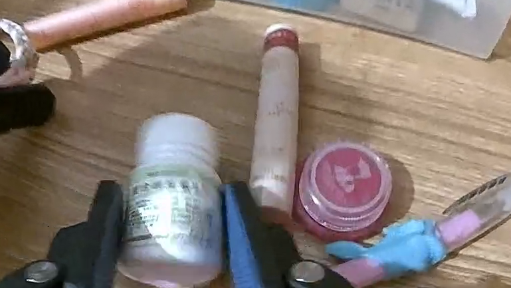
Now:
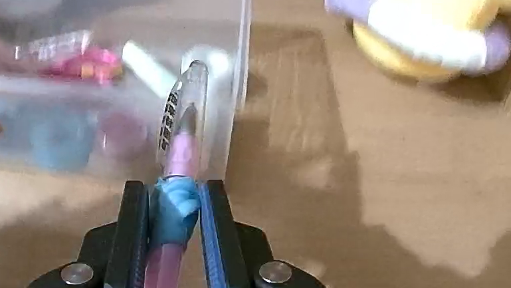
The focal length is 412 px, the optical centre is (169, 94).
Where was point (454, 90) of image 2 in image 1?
out of view
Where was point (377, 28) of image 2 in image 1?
out of view
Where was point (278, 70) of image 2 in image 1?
out of view
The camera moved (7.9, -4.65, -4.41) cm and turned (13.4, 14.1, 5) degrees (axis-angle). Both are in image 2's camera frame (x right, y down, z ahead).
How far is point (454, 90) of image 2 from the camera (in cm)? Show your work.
Match in image 1: out of view, so can't triangulate
Depth by eye: about 29.1 cm
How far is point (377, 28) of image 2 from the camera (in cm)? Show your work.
Match in image 1: out of view, so can't triangulate
Depth by eye: about 25.0 cm
